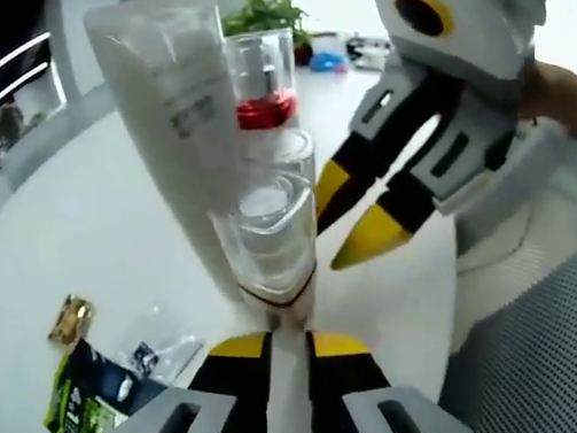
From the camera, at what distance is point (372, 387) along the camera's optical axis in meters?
0.059

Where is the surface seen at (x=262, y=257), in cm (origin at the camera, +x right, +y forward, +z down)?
(-0.9, 8.2, 1.4)

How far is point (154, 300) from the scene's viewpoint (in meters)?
0.175

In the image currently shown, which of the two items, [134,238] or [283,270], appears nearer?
[283,270]

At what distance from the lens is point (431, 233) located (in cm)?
20.7

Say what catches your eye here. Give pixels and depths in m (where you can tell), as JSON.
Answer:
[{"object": "mesh chair", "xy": [532, 358]}, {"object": "red collar", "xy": [266, 113], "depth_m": 0.108}, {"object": "clear wrapper", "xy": [160, 353]}, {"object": "tall white tube", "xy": [171, 117], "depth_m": 0.064}, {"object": "green packet", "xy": [85, 410]}, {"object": "white table", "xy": [85, 221], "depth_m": 0.262}]

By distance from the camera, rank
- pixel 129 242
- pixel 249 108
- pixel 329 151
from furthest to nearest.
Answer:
pixel 329 151 → pixel 129 242 → pixel 249 108

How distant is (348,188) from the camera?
13.3 cm

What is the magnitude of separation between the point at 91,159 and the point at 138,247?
1.364ft

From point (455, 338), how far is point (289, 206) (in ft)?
0.623

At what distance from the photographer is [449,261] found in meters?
0.183

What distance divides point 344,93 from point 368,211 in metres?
0.526

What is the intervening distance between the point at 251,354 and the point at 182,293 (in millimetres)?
120

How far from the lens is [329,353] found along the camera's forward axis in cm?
8.3

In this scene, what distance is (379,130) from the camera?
0.122m

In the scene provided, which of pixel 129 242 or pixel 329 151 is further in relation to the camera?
pixel 329 151

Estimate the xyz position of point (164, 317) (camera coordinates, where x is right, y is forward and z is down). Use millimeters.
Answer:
(-98, 164, 80)

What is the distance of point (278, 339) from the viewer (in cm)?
15.1
